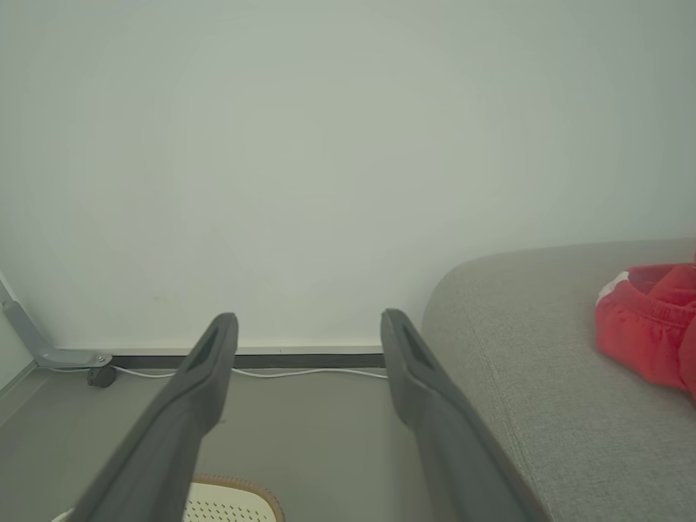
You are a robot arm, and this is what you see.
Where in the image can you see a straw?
straw not found
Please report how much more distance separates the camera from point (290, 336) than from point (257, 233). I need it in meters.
0.124 m
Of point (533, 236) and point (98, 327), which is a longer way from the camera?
point (98, 327)
